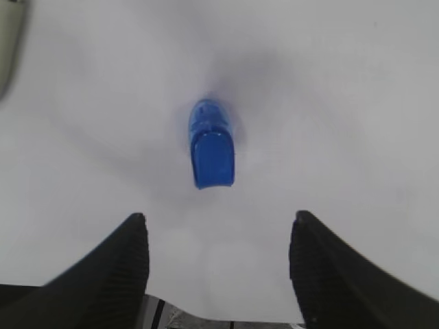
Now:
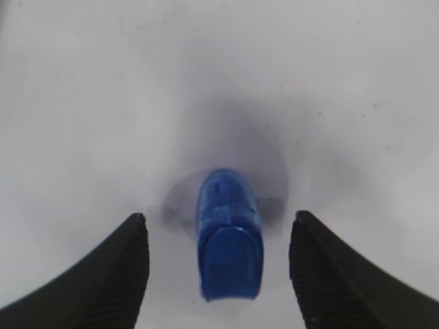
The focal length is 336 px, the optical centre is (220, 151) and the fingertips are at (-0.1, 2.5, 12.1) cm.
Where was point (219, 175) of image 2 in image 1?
[203, 103]
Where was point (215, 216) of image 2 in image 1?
[200, 127]
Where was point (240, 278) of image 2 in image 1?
[220, 170]
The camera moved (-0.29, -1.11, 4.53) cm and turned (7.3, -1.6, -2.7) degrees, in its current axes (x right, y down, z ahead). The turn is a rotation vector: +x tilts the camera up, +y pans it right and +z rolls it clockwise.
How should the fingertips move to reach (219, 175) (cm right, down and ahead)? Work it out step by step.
Same point in image 1: (203, 103)
Lens distortion: small
With the camera's turn undone = (203, 103) rotated by (-7.3, 1.6, 2.7) degrees = (214, 146)
Disparity in y = 146 - 175 = -29 px
Pixels from centre = 146 - 151 = -5 px
Depth = (focal length * move down - pixels from centre * move ahead) / disparity = (336 * (-1.11) - (-5) * 4.53) / (-29) = (-372.96 - (-22.65)) / (-29) = -350.31 / (-29) = 12.1 cm
Right of the camera = (x - centre x) * depth / focal length = (219 - 220) * 12.1 / 336 = 0.0 cm
Down from the camera = (y - centre y) * depth / focal length = (175 - 151) * 12.1 / 336 = 0.9 cm
Offset = (right, down, depth) - fingertips = (0.0, 0.9, 12.1) - (-0.1, 2.5, 12.1) = (0.1, -1.6, 0.0) cm
If I closed now, would that point be between the fingertips? maybe
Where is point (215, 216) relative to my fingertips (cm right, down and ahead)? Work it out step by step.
Same point in image 1: (200, 127)
Lens distortion: small
With the camera's turn undone = (200, 127) rotated by (-7.3, 1.6, 2.7) degrees = (210, 169)
Disparity in y = 169 - 216 = -47 px
Pixels from centre = 169 - 151 = 18 px
Depth = (focal length * move down - pixels from centre * move ahead) / disparity = (336 * (-1.11) - 18 * 4.53) / (-47) = (-372.96 - 81.54) / (-47) = -454.5 / (-47) = 9.7 cm
Right of the camera = (x - centre x) * depth / focal length = (215 - 220) * 9.7 / 336 = -0.1 cm
Down from the camera = (y - centre y) * depth / focal length = (216 - 151) * 9.7 / 336 = 1.9 cm
Offset = (right, down, depth) - fingertips = (-0.1, 1.9, 9.7) - (-0.1, 2.5, 12.1) = (0.0, -0.6, -2.4) cm
If I closed now, would that point be between the fingertips? maybe
